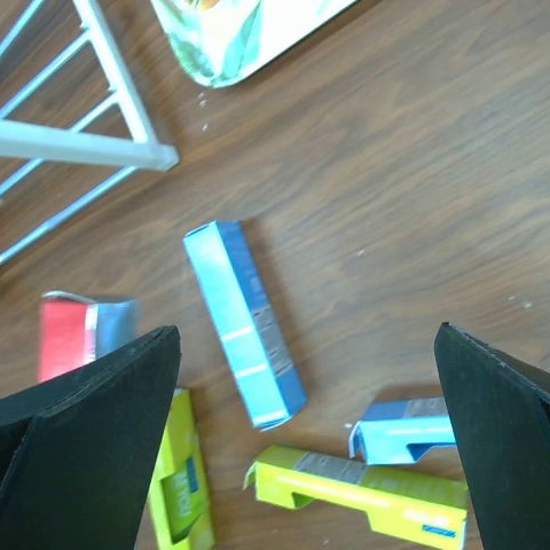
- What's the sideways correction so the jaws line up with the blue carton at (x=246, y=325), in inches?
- Just about 1.8 inches to the left.
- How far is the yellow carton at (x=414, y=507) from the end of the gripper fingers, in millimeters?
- Something like 224 millimeters.
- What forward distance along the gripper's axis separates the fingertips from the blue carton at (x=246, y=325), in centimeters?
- Something like 10.9 centimeters.
